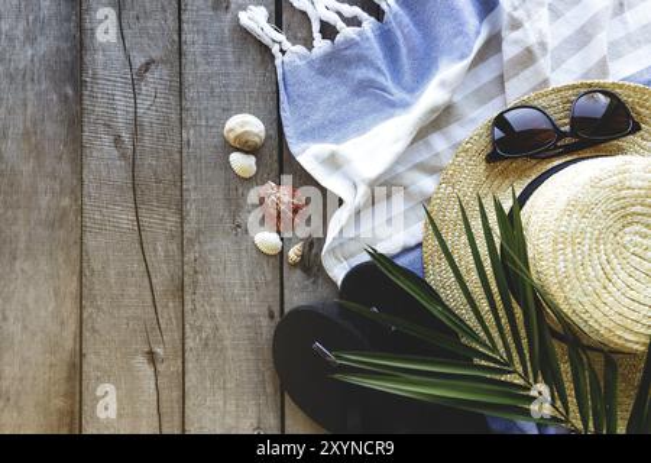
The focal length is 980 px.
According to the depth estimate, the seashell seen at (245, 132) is 104.6 cm from the camera.
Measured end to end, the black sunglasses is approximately 13.6 cm.
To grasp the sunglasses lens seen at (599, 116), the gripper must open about 5.8 cm.
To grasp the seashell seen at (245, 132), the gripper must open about 4.3 cm.
